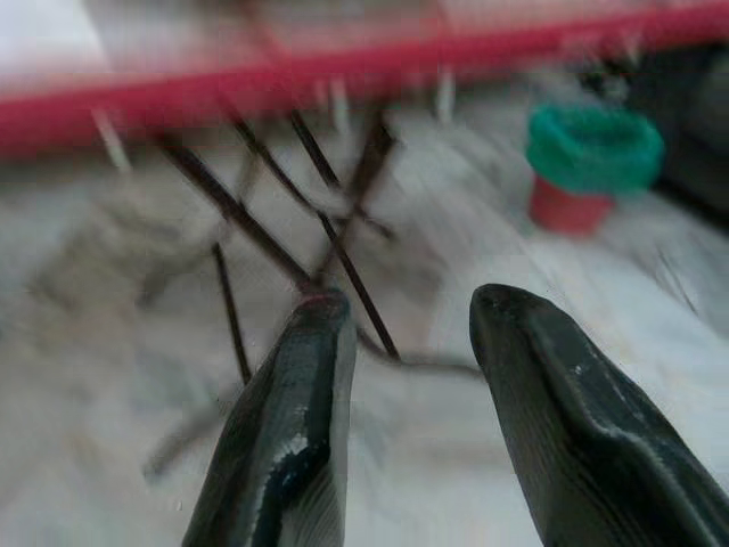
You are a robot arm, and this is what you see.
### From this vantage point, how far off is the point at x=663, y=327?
About 937 millimeters.

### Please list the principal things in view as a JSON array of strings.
["gripper jaws", "horizontal bar", "thin dark rods", "container", "pale surface"]

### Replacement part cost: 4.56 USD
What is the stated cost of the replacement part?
4.56 USD

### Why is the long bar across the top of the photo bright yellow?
The long bar across the top is not yellow but red.

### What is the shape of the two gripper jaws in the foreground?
The gripper jaws are elongated and taper towards rounded tips.

